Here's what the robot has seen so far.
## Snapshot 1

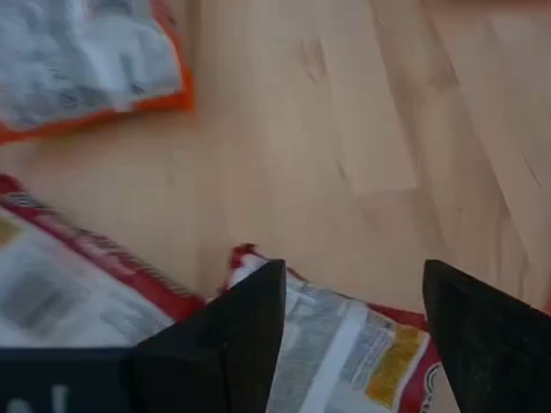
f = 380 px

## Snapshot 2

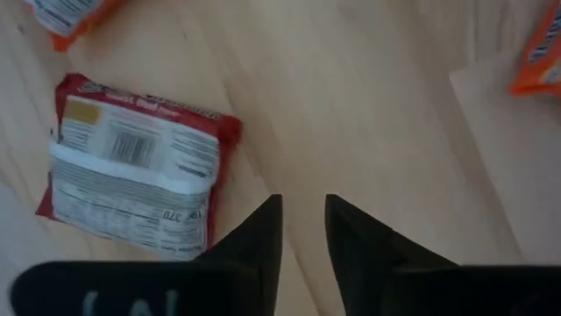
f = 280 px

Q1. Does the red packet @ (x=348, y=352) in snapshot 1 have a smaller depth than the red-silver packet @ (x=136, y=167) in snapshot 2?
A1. Yep.

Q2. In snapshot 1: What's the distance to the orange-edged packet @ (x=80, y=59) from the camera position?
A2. 0.203m.

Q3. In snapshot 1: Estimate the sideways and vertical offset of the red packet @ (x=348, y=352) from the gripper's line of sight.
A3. Left by 0.001m, down by 0.054m.

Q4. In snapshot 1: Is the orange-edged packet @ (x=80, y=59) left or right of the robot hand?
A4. Left.

